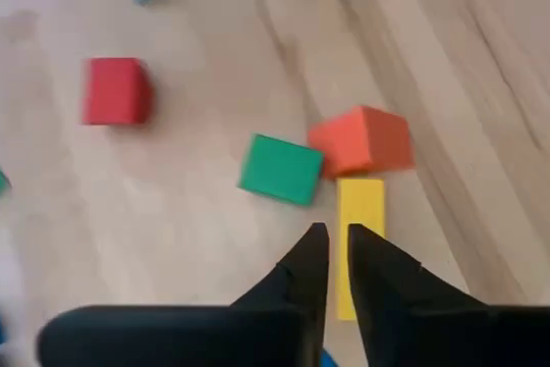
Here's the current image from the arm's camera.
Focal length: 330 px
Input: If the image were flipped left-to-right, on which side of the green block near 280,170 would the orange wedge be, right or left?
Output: left
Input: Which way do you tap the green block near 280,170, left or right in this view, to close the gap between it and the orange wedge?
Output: right
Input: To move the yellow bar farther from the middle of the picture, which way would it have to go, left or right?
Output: right
